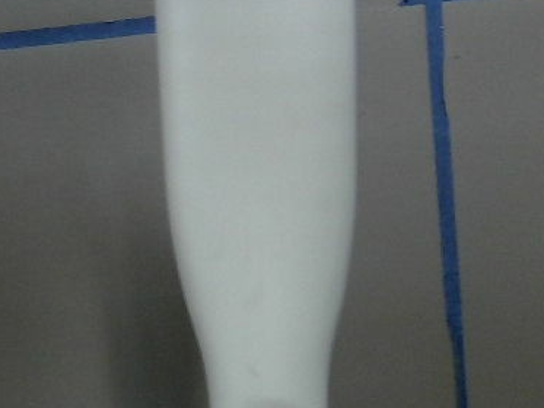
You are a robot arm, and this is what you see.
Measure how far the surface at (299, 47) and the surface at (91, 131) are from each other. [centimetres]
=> 30.2 cm.
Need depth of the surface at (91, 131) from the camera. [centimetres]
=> 40.2 cm.
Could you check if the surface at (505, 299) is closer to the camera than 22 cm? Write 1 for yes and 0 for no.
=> 0
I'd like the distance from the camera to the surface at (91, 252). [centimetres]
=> 40.7 cm.
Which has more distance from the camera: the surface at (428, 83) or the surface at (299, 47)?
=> The surface at (428, 83).
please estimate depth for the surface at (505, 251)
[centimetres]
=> 42.4 cm.
